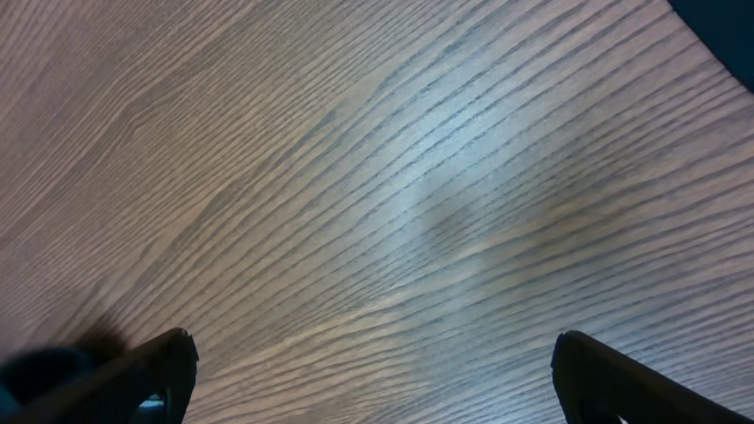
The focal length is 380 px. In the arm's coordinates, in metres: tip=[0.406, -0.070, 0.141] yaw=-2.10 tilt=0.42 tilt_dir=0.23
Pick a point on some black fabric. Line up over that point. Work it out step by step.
Black fabric: pixel (726, 42)
Where the gripper would land: (445, 236)
Offset right in the picture ≈ 0.131 m
Offset up in the picture ≈ 0.103 m
Picture right, in the arm's axes = (cos(yaw), sin(yaw)) = (cos(-2.10), sin(-2.10)) = (-0.505, -0.863)
Picture up, in the arm's axes = (-sin(yaw), cos(yaw)) = (0.863, -0.505)
Move = offset right · picture right + offset up · picture up = 0.131 · (-0.505, -0.863) + 0.103 · (0.863, -0.505) = (0.023, -0.165) m
Target = tip + move = (0.406, -0.070) + (0.023, -0.165) = (0.429, -0.235) m
Length of the move = √(0.023² + (-0.165)²) = 0.167 m
Lined up before moving (within 0.02 m)? 0.167 ≥ 0.02, so no
